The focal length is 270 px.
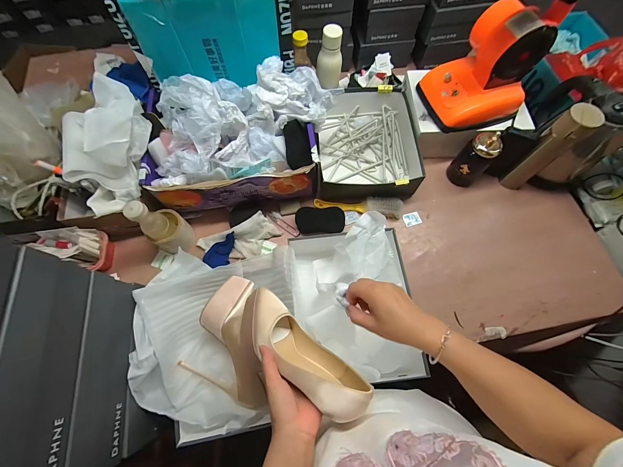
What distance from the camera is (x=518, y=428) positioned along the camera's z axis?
0.31 metres

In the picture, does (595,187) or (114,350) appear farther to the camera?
(595,187)

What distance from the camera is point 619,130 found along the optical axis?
57.1 centimetres

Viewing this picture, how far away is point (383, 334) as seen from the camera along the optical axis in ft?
1.23

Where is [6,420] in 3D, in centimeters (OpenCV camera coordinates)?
(-33.2, 20.3, 29.3)

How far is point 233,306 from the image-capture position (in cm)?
55.0

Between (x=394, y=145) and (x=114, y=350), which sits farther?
(x=394, y=145)

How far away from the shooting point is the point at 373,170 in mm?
776

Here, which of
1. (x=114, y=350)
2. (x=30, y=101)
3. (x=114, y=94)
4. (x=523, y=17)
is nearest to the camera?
(x=114, y=350)

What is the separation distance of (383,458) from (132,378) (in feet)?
1.47

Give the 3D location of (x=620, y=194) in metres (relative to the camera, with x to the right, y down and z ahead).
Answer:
(0.782, -0.099, 0.682)

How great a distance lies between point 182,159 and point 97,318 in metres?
0.35

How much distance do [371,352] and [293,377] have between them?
23.5 cm

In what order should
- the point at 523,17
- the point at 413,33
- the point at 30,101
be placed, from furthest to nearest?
1. the point at 413,33
2. the point at 30,101
3. the point at 523,17

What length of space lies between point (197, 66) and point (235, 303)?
0.57 meters

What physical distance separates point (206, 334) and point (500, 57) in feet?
2.80

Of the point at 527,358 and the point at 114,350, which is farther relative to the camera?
the point at 527,358

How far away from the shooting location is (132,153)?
61.1 centimetres

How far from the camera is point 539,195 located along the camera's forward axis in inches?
29.51

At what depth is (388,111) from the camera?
817 mm

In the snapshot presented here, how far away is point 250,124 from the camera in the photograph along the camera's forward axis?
25.88 inches

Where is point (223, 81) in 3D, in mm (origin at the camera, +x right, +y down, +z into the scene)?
(-212, -368, 650)

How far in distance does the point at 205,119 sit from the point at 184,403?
58.8 centimetres
